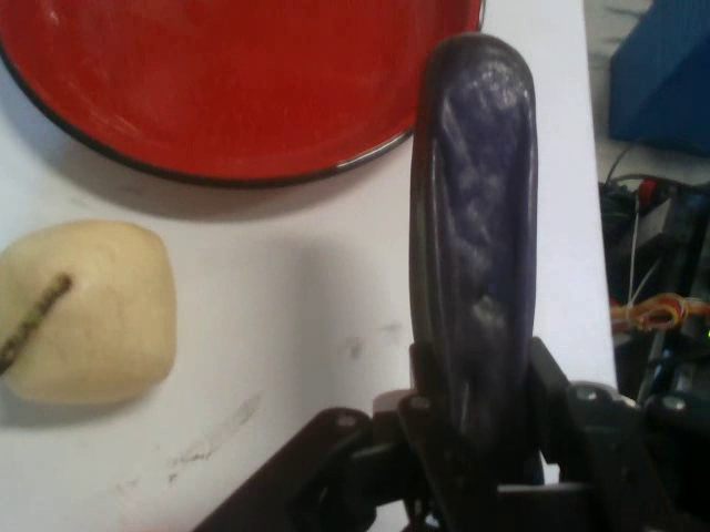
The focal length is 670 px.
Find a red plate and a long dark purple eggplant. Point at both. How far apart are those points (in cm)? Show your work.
Red plate: at (205, 91), depth ≈ 34.0 cm
Long dark purple eggplant: at (474, 163), depth ≈ 16.8 cm
Difference in the image plane ≈ 12.2 cm
Depth difference = 34.0 - 16.8 = 17.2 cm
Straight-line distance = sqrt(difference in the image plane^2 + depth difference^2) = sqrt(12.2^2 + 17.2^2) = 21.1 cm
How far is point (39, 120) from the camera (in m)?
0.329
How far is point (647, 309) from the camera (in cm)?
60.1
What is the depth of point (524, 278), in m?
0.169
